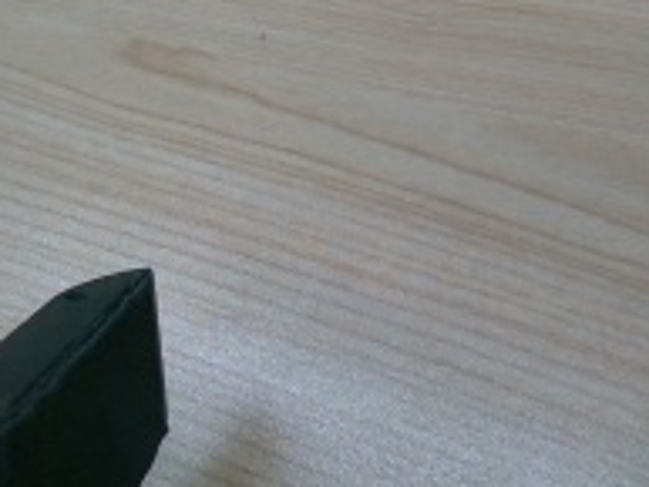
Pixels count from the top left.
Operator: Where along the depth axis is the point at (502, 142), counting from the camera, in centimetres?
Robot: 12.7cm
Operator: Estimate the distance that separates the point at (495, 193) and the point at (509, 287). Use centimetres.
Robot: 1.8cm
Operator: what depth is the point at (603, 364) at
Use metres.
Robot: 0.104m
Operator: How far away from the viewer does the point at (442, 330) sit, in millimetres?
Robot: 112mm
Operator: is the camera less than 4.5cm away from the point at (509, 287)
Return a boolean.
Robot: false
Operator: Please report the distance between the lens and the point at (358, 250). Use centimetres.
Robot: 12.2cm
